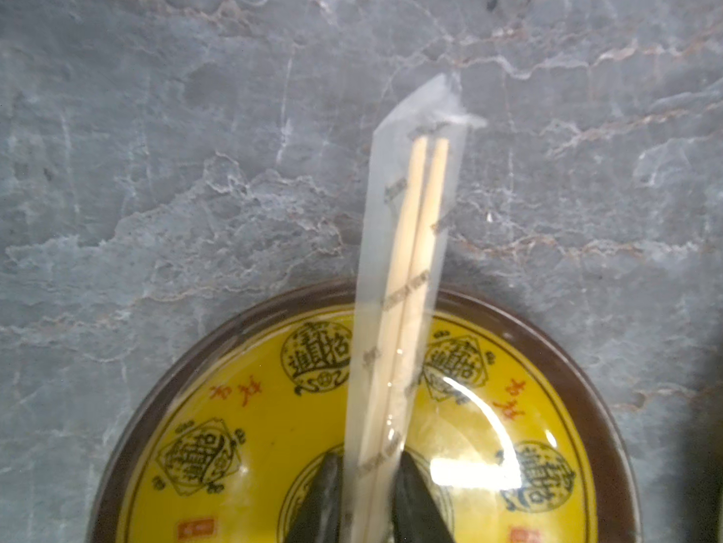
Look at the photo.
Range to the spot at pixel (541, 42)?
11 cm.
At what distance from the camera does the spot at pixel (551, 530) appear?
10 cm.
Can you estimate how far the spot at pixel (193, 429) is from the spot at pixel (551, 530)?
11 cm.
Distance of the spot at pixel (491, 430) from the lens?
10 cm.
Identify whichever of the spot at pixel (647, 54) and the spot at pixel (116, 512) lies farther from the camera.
The spot at pixel (647, 54).
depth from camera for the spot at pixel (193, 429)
9 cm.
